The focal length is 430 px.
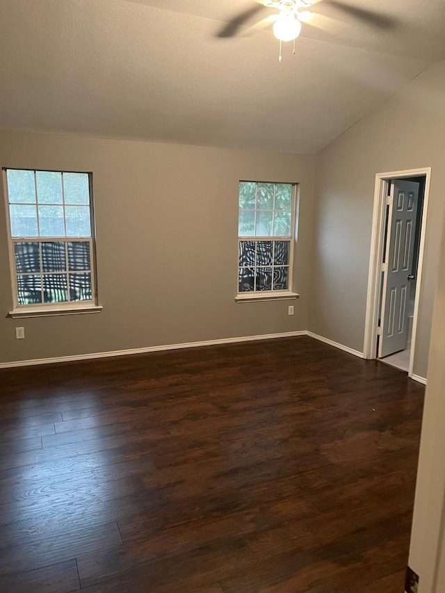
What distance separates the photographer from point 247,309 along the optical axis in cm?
538

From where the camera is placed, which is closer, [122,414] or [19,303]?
[122,414]

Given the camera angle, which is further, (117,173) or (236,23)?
(117,173)

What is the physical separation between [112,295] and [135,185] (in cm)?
120

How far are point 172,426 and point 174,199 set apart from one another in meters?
2.59

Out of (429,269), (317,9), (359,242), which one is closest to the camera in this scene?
(317,9)

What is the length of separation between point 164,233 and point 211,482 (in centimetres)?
295

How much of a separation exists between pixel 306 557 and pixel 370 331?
10.4 ft

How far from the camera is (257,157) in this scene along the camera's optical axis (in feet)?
16.7

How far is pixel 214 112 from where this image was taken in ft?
13.9

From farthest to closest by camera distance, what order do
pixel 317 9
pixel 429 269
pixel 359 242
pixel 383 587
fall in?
1. pixel 359 242
2. pixel 429 269
3. pixel 317 9
4. pixel 383 587

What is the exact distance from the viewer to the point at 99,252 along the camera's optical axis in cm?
453

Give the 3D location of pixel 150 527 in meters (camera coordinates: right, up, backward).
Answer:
(-0.36, -1.17, -2.15)

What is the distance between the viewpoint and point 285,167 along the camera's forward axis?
5246 millimetres

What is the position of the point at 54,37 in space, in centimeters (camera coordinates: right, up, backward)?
(-121, 187, -308)

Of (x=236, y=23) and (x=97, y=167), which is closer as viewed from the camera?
(x=236, y=23)

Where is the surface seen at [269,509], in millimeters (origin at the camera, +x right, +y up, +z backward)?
(252, -1145, -2285)

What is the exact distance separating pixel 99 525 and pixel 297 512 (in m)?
1.03

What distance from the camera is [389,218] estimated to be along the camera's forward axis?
4.52m

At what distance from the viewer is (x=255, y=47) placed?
3.41 m

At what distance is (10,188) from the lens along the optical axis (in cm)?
420

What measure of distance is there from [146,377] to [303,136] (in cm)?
322

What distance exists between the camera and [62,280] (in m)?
4.55
